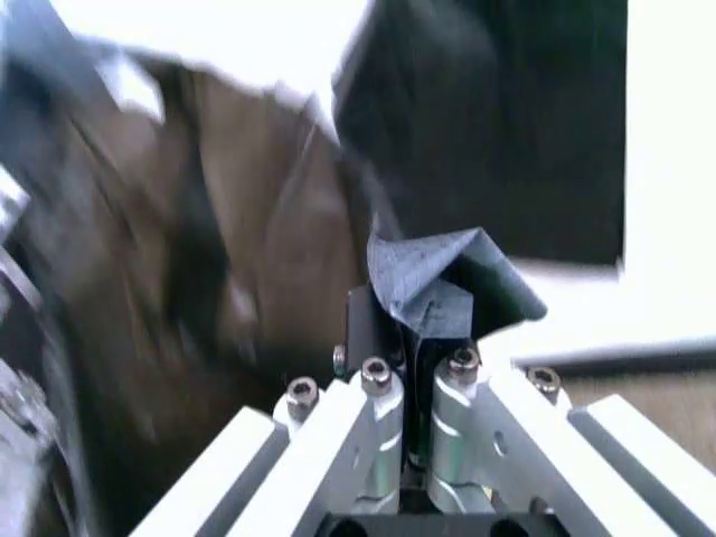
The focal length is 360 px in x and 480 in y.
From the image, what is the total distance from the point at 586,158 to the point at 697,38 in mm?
124

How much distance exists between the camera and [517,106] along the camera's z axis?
1.237 feet

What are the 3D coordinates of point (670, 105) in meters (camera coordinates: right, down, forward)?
(0.336, -0.132, 0.382)

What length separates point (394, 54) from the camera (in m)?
0.386

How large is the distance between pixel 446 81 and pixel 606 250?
9.47 inches

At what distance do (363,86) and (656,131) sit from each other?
0.325m

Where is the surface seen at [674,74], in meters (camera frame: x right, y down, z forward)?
(0.327, -0.151, 0.369)

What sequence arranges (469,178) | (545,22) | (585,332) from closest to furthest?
(545,22), (469,178), (585,332)

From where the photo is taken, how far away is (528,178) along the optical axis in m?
0.409

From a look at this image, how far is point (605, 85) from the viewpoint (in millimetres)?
342

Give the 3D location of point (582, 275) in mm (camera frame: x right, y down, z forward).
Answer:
(314, 5, 497)

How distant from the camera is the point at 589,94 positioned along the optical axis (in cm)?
35.0

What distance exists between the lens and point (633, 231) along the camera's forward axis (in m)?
0.453

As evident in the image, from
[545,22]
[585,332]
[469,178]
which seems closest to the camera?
[545,22]

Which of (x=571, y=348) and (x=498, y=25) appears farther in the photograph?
(x=571, y=348)

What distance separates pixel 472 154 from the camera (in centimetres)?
41.4

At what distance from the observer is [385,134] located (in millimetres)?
426

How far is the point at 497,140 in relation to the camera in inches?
15.69

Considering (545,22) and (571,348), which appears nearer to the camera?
(545,22)

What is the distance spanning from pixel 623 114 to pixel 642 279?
0.713ft

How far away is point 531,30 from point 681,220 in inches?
10.84

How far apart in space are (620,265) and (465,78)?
29.4cm
